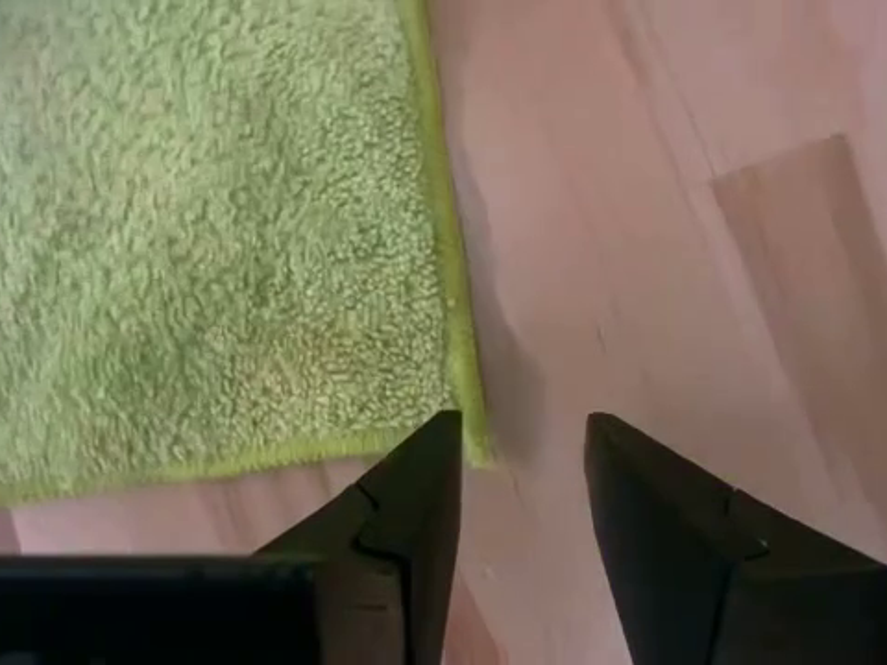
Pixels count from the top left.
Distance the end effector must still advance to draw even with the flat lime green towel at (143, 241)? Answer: Still 1.7 inches.
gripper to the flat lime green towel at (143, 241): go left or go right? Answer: left
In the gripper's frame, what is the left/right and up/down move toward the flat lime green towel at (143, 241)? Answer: It's 3.5 inches to the left and 1.1 inches up.
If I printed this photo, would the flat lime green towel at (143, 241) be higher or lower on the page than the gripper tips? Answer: In the photo, the flat lime green towel at (143, 241) appears higher than the gripper tips.
